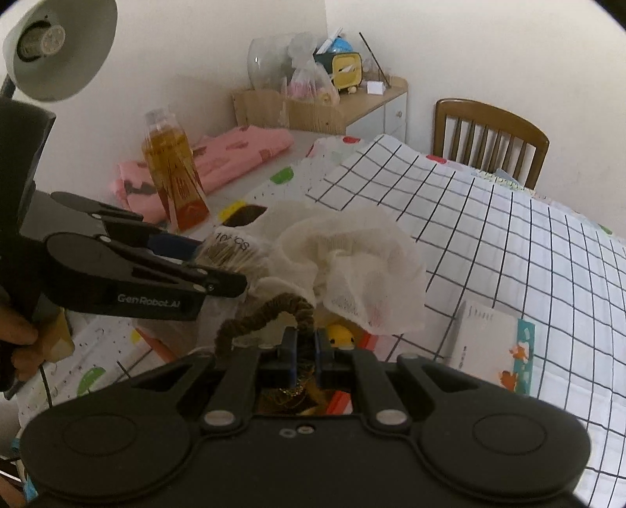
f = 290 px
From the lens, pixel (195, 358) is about 8.4 centimeters away.
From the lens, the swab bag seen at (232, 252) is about 20.8 centimeters away.
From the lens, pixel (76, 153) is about 43.6 centimeters away.
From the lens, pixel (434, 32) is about 74.0 centimeters away.
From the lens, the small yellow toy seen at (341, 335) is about 18.8 centimeters away.
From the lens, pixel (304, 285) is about 19.1 centimeters away.
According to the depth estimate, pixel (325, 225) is 20.9 centimeters from the camera.
